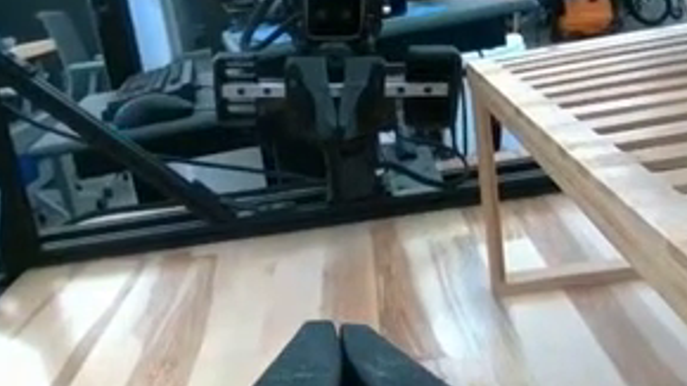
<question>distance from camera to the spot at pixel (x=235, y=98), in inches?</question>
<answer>24.0 in</answer>
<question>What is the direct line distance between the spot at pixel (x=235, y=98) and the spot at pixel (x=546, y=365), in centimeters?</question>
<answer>30.5 cm</answer>
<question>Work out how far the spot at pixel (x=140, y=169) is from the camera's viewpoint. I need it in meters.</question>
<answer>0.785 m</answer>
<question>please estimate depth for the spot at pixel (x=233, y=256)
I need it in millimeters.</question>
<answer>748 mm</answer>
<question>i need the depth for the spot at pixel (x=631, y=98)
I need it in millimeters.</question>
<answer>352 mm</answer>
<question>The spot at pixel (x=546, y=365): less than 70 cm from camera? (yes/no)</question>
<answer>yes</answer>
